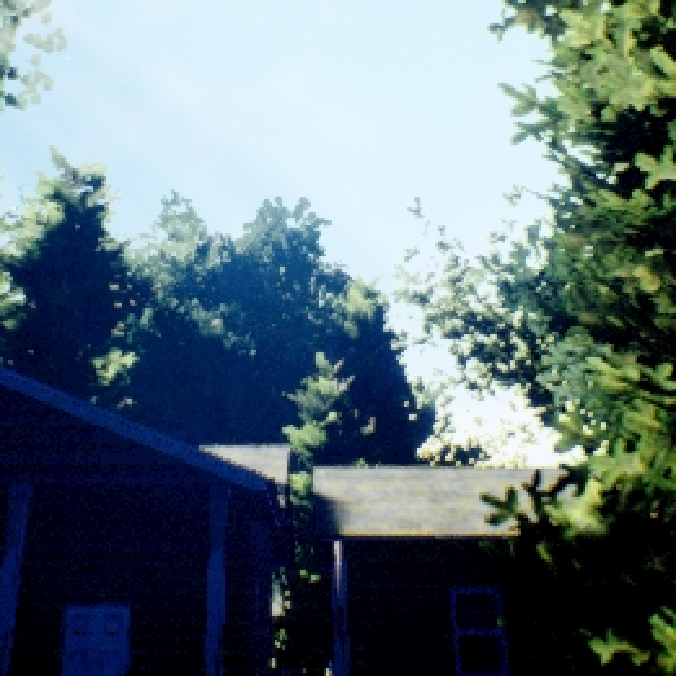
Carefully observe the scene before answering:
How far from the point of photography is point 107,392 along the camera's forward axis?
1525 inches

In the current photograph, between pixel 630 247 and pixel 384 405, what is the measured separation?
164ft

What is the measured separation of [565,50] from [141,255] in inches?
2396

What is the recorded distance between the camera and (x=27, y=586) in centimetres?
1495

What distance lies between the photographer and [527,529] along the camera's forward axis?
769 cm

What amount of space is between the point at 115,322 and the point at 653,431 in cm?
3737

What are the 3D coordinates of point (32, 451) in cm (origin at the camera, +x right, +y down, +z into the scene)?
(-394, 142, 1065)

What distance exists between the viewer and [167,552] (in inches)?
599

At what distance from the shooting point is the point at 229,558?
15.2 m

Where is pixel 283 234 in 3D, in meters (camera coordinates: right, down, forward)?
(-5.14, -9.55, 74.34)

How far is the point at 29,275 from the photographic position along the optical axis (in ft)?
132

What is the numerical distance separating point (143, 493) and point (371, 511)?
27.4 feet

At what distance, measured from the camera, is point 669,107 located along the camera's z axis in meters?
7.57

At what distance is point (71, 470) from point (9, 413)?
115cm

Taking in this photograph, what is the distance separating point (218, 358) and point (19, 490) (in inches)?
1939

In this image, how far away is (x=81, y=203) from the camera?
1648 inches

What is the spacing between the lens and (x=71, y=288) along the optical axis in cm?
4125

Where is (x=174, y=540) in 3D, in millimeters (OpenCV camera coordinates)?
(-2969, 3494, 15286)
